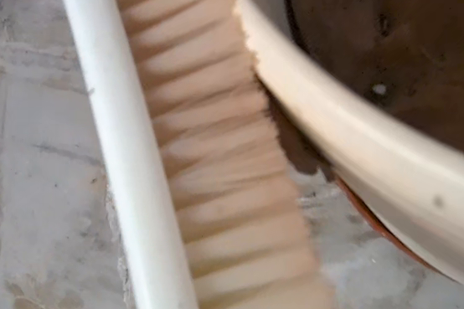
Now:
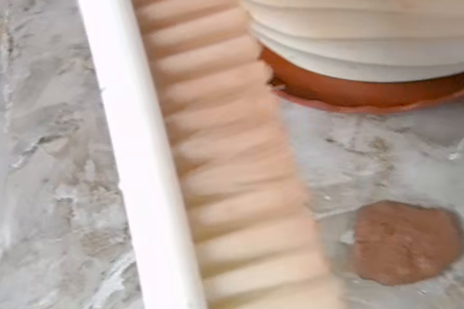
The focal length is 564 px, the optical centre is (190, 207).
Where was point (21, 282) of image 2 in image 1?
out of view
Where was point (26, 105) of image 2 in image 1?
hidden
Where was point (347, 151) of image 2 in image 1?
out of view
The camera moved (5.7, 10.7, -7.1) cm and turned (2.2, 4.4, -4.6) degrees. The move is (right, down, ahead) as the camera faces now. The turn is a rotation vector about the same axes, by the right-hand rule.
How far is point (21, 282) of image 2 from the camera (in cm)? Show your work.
Match in image 1: out of view, so can't triangulate
Depth ≈ 32.4 cm
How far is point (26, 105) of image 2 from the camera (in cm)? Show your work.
Match in image 1: hidden, so can't triangulate
Depth ≈ 35.8 cm
